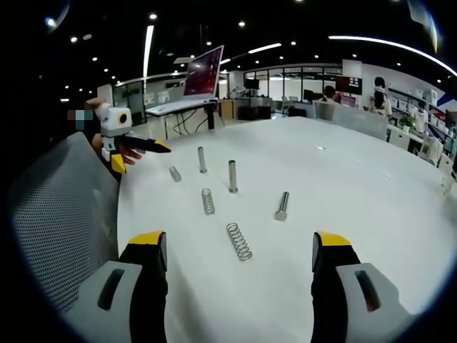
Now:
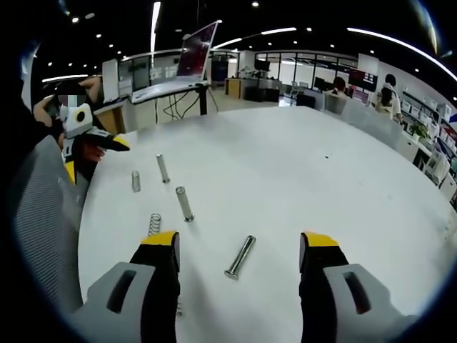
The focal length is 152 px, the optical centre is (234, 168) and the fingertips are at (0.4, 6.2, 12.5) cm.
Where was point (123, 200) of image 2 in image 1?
[166, 188]
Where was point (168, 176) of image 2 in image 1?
[205, 167]
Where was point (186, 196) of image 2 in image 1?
[234, 169]
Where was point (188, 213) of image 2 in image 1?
[234, 185]
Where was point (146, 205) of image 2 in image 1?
[190, 190]
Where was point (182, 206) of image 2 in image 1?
[230, 178]
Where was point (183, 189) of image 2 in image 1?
[234, 162]
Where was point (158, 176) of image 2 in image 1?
[194, 168]
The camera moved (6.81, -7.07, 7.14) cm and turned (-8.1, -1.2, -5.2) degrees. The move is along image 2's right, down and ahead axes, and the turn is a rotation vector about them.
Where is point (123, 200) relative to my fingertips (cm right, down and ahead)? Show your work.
Same point in image 1: (166, 188)
Lens distortion: too large to triangulate
Estimated depth ≈ 22.1 cm
Right of the camera ≈ -20.8 cm
Down from the camera ≈ 6.0 cm
Offset = (right, down, depth) − fingertips = (-20.8, 6.0, 22.1) − (0.4, 6.2, 12.5) = (-21.2, -0.2, 9.6) cm
If I closed now, would that point be between the fingertips? no
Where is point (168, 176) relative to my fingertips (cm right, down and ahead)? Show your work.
Same point in image 1: (205, 167)
Lens distortion: too large to triangulate
Estimated depth ≈ 27.1 cm
Right of the camera ≈ -12.8 cm
Down from the camera ≈ 1.7 cm
Offset = (right, down, depth) − fingertips = (-12.8, 1.7, 27.1) − (0.4, 6.2, 12.5) = (-13.2, -4.5, 14.6) cm
If I closed now, would that point be between the fingertips? no
